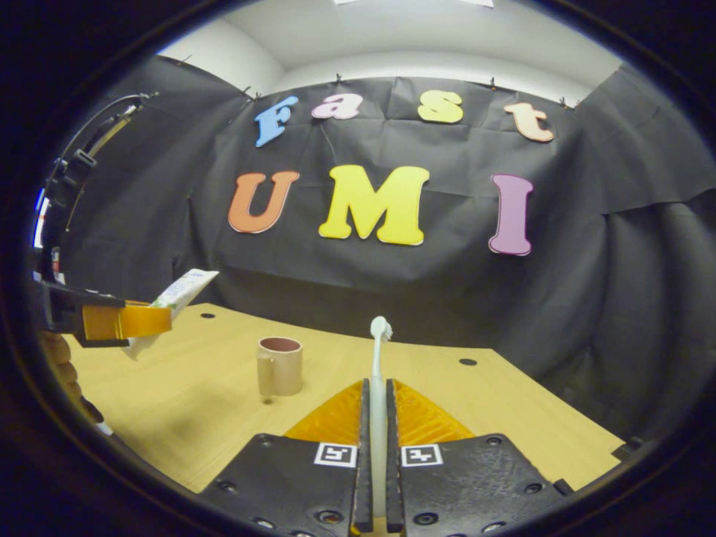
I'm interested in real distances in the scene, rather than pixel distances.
How far is pixel (427, 186) from pixel (310, 324)? Answer: 693 mm
What's the range from the camera to pixel (510, 356)? Answer: 636 mm
Estimate how far from the lens pixel (397, 177) is. Answer: 803 mm
